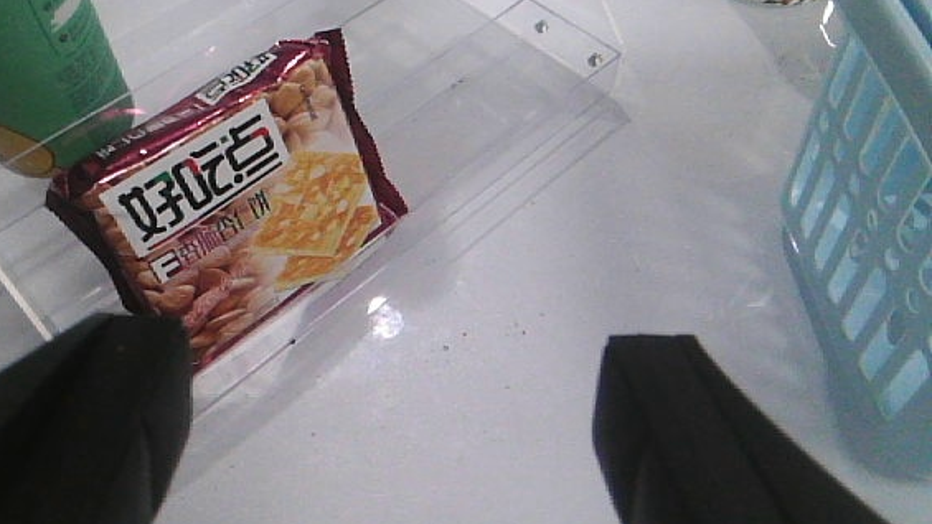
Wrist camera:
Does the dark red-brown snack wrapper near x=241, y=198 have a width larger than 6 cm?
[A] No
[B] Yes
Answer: B
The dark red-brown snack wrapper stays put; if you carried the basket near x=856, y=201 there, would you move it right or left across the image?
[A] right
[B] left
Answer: B
